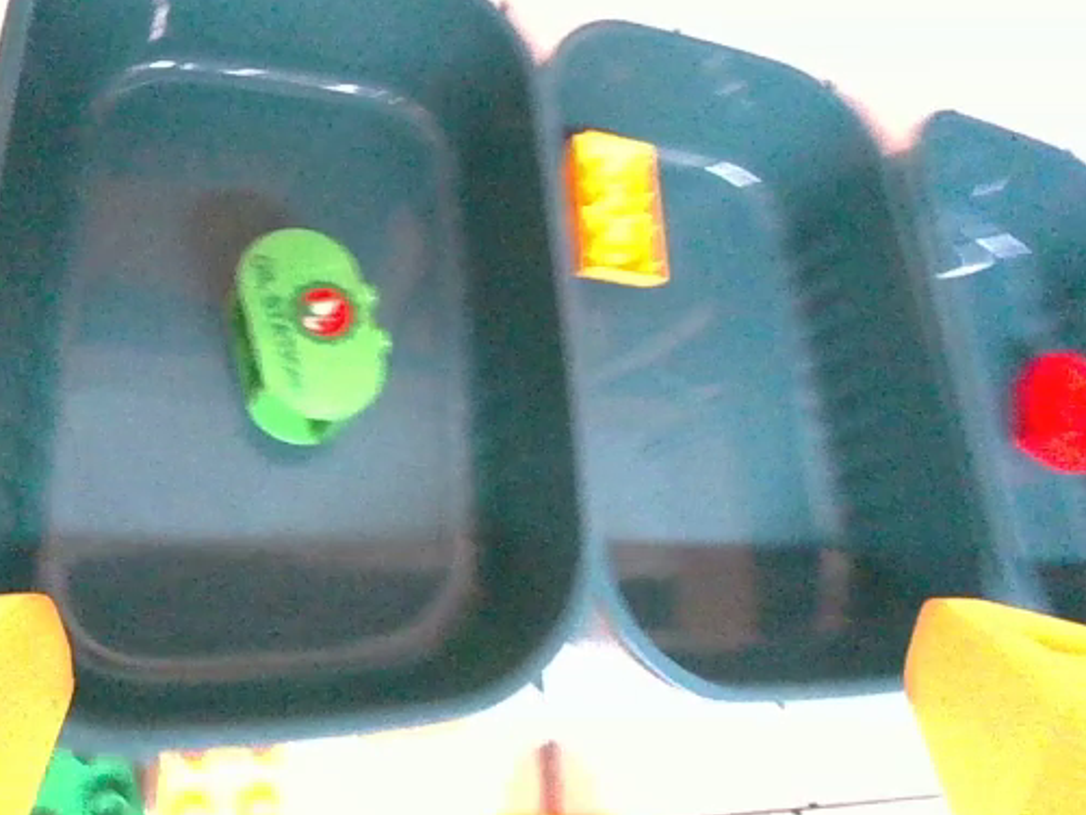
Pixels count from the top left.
In a pixel editor, which arrow, right or left, would you hold to drag a marker placed on the green lego at (308, 347) over to the yellow-orange brick at (621, 202)? Answer: Right
If the gripper drifted off the yellow-orange brick at (621, 202) and ended up over the green lego at (308, 347), which way did it drift, left or right? Answer: Left
Cropping in from just one edge, from which edge, top or bottom, would the green lego at (308, 347) survive longer than the yellow-orange brick at (621, 202)? Answer: Top
